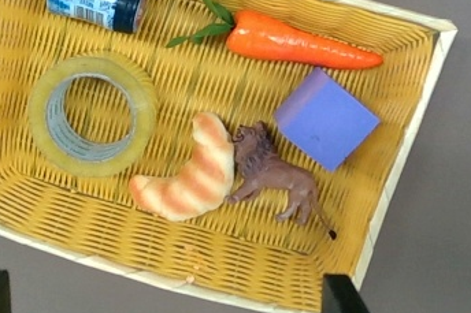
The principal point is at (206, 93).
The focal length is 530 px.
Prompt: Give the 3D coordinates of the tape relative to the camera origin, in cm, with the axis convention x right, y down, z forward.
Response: [-11.6, 5.8, 48.8]

